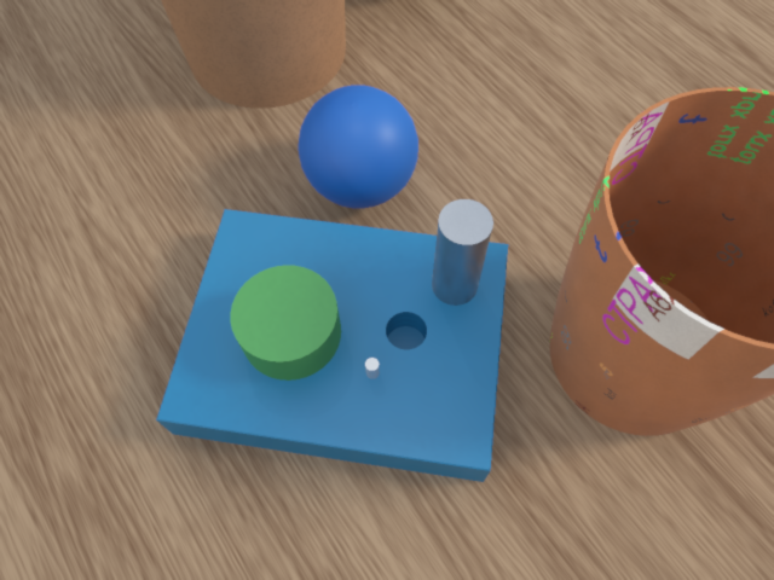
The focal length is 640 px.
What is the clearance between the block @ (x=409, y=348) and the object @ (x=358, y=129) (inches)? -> Around 0.4 inches.
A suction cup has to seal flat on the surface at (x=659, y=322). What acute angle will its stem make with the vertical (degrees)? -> Around 89°.
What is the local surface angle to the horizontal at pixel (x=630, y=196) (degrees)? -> Around 86°.
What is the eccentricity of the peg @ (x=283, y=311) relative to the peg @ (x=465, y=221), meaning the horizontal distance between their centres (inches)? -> Around 2.9 inches.
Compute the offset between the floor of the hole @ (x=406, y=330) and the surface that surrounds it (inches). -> Around 0.6 inches.
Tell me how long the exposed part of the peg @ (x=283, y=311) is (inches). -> Around 0.8 inches.
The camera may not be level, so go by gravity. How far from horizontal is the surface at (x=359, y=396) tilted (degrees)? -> Around 0°.
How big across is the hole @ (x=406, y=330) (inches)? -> Around 0.7 inches.
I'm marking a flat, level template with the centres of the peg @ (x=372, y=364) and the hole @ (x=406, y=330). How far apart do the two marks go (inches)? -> Around 0.9 inches.
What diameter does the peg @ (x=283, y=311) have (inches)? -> Around 1.6 inches.
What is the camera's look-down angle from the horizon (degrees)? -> Around 63°.
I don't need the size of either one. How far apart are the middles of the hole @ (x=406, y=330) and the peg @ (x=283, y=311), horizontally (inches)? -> Around 1.9 inches.
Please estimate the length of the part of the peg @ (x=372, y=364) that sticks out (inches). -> Around 0.4 inches.
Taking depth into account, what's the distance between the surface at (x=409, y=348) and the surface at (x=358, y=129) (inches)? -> Around 3.8 inches.
